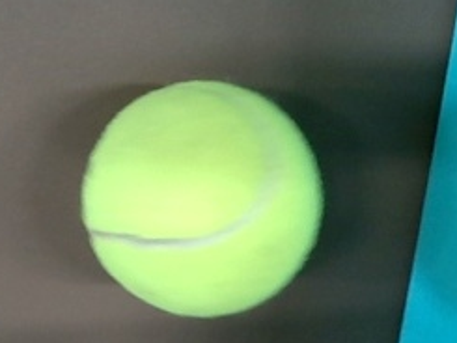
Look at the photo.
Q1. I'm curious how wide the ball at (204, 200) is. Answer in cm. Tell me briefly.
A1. Approximately 6.5 centimetres.

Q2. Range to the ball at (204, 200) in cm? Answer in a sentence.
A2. It's roughly 18.1 centimetres from the lens.

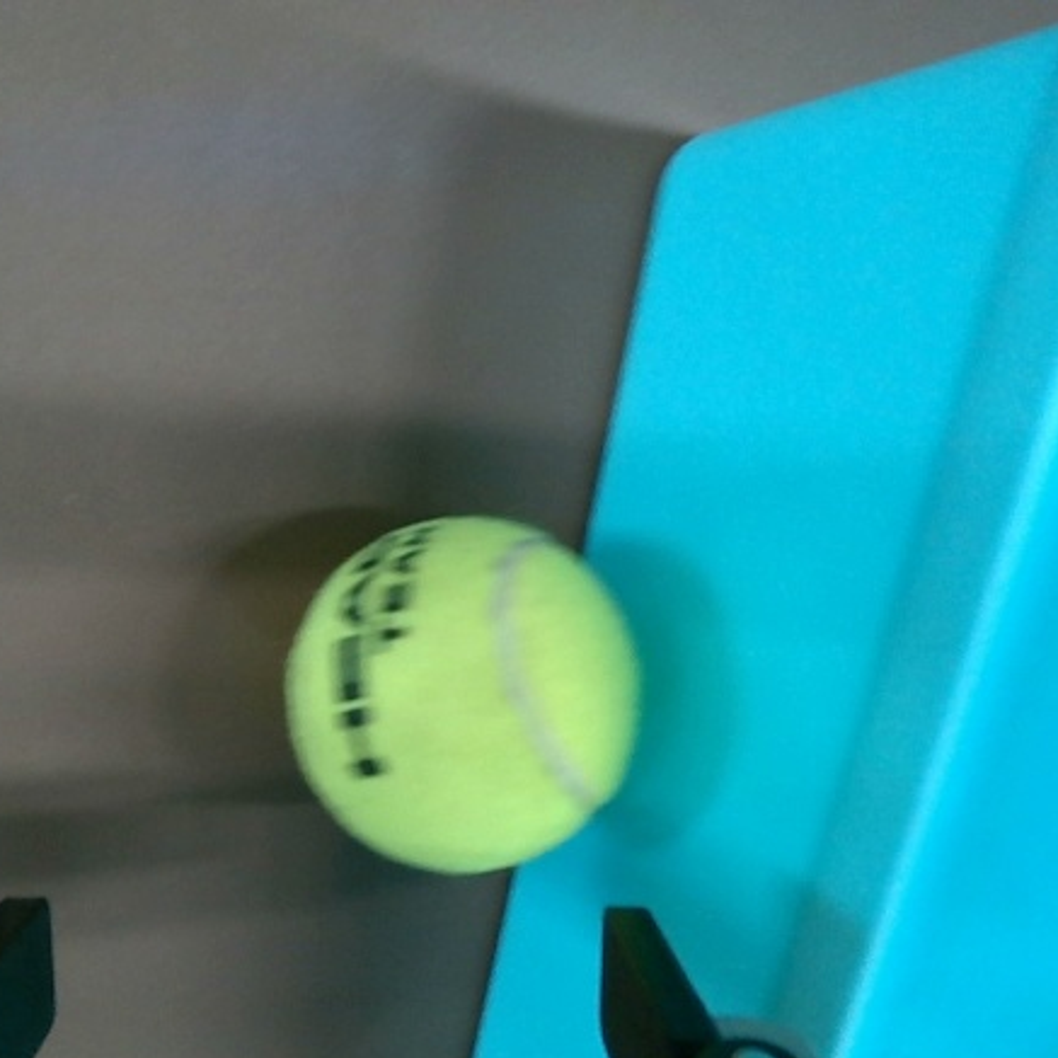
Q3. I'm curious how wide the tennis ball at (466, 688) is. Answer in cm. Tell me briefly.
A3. Approximately 6.4 centimetres.

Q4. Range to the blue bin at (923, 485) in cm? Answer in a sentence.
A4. It's roughly 14.4 centimetres from the lens.

